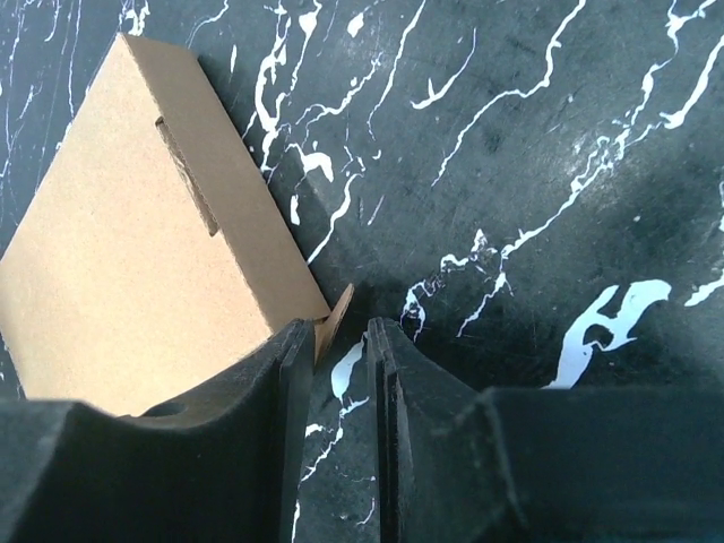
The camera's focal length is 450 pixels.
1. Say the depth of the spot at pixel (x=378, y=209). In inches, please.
6.0
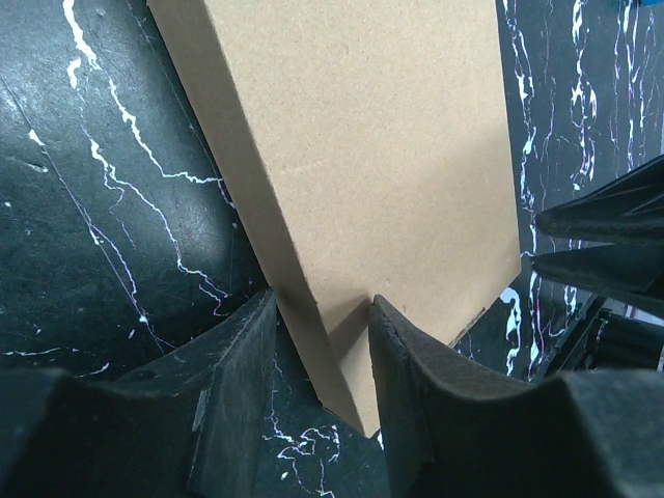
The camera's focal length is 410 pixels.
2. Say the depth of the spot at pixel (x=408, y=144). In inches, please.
5.8
